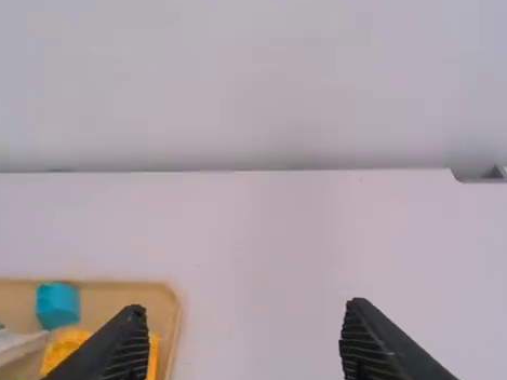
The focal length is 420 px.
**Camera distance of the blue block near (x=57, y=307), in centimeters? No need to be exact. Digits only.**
39

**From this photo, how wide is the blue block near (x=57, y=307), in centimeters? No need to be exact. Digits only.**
4

